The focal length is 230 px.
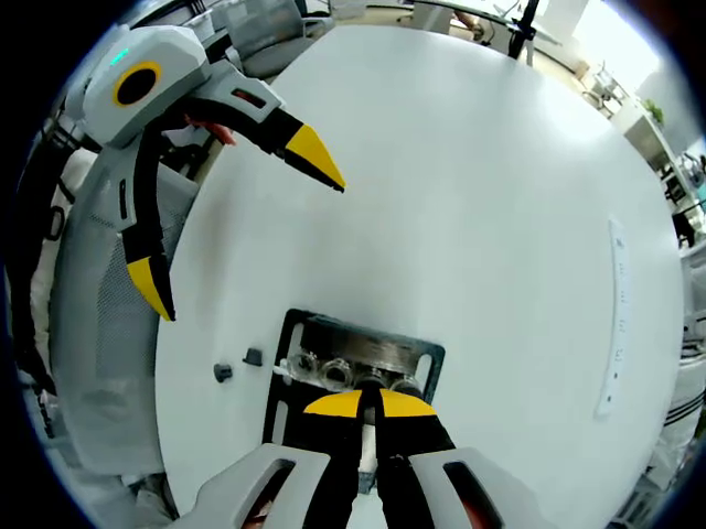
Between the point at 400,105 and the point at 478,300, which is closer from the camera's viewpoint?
the point at 478,300

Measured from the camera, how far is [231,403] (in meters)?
0.183

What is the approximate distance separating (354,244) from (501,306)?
0.487 feet

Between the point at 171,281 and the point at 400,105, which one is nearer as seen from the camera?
the point at 171,281

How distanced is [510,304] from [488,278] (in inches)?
1.37

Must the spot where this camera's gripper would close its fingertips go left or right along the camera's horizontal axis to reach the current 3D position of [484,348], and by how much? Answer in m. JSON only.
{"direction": "right", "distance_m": 0.105}

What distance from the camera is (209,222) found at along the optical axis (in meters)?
0.219

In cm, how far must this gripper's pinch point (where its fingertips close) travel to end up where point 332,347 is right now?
3.8

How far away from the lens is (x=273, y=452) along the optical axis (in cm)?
5.0

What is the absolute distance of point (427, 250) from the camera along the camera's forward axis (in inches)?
7.97

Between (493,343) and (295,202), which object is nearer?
(493,343)

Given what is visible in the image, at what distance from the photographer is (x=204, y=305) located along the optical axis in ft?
0.661

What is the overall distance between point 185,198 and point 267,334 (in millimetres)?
207

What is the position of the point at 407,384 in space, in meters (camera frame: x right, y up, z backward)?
(0.026, -0.064, -0.130)

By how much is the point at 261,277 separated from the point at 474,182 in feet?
0.776

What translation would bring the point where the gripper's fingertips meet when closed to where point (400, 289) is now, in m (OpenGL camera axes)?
(0.027, 0.053, -0.072)

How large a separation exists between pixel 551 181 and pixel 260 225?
35.7 centimetres

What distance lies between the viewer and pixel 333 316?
19.5 cm

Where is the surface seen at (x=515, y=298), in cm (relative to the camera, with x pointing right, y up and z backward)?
(14.6, -1.8, -19.1)

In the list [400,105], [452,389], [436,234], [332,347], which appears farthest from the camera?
[400,105]

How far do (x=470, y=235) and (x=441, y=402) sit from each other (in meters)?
0.156

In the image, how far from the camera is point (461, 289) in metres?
0.195

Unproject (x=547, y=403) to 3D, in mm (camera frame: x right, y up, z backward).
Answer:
(199, -135, -167)

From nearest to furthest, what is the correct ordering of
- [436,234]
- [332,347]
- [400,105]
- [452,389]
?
1. [332,347]
2. [452,389]
3. [436,234]
4. [400,105]

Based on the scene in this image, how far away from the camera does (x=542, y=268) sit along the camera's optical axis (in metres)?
0.194

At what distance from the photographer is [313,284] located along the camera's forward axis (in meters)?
0.201

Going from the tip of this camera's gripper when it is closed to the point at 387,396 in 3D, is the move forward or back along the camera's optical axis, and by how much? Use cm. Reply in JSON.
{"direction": "back", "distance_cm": 3.1}
